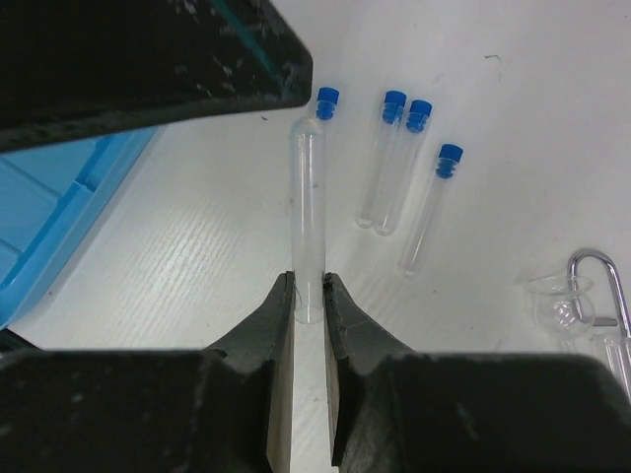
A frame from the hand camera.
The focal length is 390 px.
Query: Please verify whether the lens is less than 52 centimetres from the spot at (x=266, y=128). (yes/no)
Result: Yes
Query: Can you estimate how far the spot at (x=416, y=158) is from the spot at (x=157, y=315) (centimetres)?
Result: Around 18.9 centimetres.
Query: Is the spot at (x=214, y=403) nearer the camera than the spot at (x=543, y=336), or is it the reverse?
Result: The spot at (x=214, y=403) is closest.
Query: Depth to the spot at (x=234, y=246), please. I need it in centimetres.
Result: Estimated at 23.9 centimetres.
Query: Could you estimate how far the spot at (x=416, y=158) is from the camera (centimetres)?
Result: That's 23.9 centimetres.
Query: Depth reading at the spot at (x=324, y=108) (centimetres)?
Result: I'd say 23.4 centimetres.
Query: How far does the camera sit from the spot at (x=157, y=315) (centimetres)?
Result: The spot at (x=157, y=315) sits about 23.9 centimetres away.
